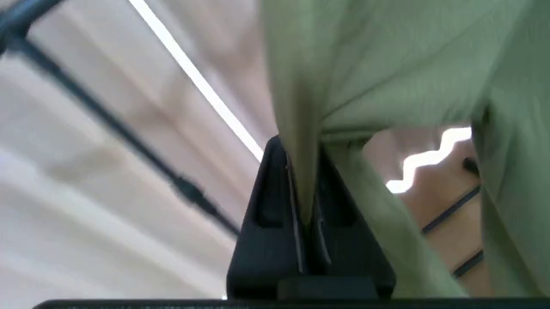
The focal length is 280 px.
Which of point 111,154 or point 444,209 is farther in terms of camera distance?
point 444,209

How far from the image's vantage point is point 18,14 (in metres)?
0.27

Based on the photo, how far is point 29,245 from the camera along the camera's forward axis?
63.7 centimetres

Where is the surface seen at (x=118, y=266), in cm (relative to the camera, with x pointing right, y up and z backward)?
(-43.5, -31.4, -77.6)

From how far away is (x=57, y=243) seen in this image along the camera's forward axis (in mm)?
663

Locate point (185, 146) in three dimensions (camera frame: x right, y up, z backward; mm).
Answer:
(-208, 21, -659)

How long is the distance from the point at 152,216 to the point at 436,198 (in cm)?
98.6

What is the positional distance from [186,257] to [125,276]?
18.0cm

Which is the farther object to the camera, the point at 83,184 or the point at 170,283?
the point at 170,283

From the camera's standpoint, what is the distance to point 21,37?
28.6 cm

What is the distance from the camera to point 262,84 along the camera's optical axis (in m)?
0.67

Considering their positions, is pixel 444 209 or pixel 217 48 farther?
pixel 444 209

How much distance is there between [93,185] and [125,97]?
221 mm

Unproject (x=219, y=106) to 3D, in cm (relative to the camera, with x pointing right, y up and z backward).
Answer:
(-11.9, 10.7, -61.8)

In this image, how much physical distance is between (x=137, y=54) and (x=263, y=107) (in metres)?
0.30

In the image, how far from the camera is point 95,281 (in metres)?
0.77

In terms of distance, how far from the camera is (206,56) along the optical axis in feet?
1.84

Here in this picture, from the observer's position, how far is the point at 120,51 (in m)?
0.49

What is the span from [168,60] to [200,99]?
101mm

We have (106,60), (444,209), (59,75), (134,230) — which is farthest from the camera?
(444,209)

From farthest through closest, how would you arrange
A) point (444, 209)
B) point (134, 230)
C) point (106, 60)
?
1. point (444, 209)
2. point (134, 230)
3. point (106, 60)

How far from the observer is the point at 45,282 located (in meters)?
0.71

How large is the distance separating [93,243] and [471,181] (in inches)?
49.10
